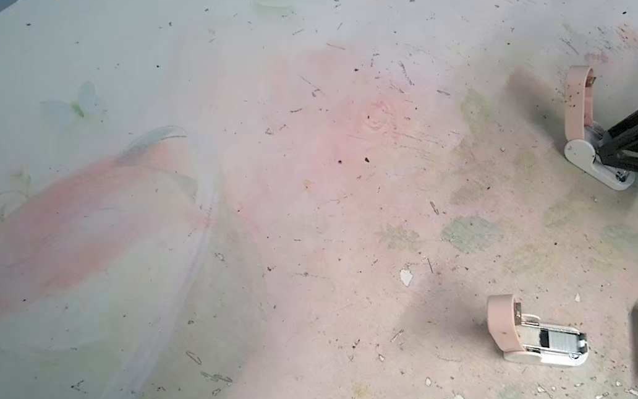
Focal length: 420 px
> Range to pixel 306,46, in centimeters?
roughly 40.9 centimeters
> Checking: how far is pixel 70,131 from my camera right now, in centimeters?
roughly 36.8 centimeters
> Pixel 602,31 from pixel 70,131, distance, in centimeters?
roughly 50.6 centimeters
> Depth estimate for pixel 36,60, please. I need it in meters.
roughly 0.401 meters
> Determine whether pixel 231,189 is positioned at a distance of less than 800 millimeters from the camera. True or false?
true
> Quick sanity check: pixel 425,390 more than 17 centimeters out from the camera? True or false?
true
